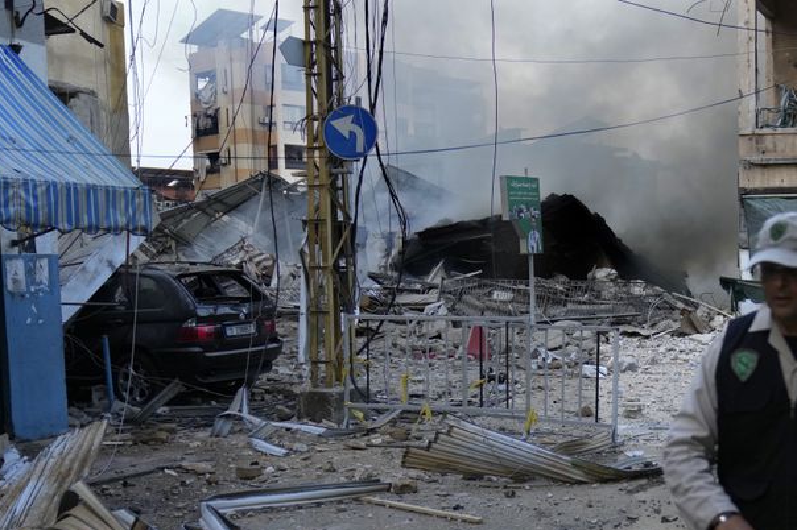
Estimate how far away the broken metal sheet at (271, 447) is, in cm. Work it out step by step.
Endpoints: (249, 439), (288, 455)
Physical size ~ 38.1 cm
Apparent size = sqrt((288 - 249)**2 + (455 - 439)**2) = 42 px
Focal length ~ 970 px
Distance from the camera = focal length * physical size / apparent size = 970 * 38.1 / 42 = 879.9 cm
